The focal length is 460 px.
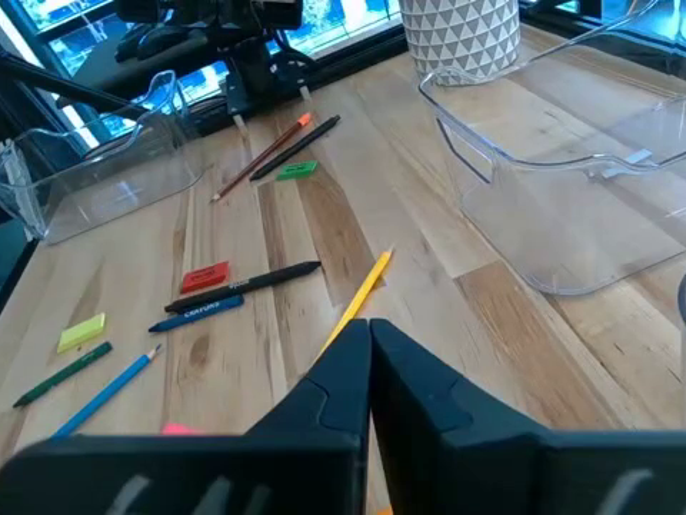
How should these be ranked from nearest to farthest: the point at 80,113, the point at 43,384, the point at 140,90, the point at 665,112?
1. the point at 43,384
2. the point at 665,112
3. the point at 80,113
4. the point at 140,90

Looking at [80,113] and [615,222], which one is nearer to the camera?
[615,222]

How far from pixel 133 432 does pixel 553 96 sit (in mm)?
497

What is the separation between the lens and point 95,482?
0.114 feet

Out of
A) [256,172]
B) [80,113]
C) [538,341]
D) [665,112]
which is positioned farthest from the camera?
[80,113]

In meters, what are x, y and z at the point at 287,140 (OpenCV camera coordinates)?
(-0.073, -0.153, 0.607)

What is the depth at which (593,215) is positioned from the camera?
0.935 ft

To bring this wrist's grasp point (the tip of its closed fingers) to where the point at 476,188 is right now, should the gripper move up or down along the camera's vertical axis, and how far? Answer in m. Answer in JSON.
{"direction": "up", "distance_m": 0.074}

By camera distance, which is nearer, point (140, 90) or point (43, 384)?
point (43, 384)

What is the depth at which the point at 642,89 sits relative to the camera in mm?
446

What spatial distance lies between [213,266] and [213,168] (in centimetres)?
22.1

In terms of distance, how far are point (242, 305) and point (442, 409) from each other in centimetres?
33.9

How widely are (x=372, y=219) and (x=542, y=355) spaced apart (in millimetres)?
197

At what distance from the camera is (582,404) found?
0.811ft

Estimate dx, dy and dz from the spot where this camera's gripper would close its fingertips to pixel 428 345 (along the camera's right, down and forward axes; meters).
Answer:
(0.048, 0.038, 0.195)

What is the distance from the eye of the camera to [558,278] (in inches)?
12.21

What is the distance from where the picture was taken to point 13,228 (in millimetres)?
710

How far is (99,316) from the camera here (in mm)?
433

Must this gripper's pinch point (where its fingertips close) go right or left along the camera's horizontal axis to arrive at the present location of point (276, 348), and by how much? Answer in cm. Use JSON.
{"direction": "left", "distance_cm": 5.6}

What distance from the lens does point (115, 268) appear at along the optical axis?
0.501 metres

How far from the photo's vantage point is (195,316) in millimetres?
391

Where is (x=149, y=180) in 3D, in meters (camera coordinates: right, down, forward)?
(-0.250, -0.099, 0.589)

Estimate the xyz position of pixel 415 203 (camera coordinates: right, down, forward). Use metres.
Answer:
(0.065, -0.049, 0.424)

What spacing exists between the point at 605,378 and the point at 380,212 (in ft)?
0.759

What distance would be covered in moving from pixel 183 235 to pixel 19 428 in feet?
0.771

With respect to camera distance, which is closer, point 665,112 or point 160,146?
point 665,112

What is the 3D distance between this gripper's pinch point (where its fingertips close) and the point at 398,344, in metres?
0.019
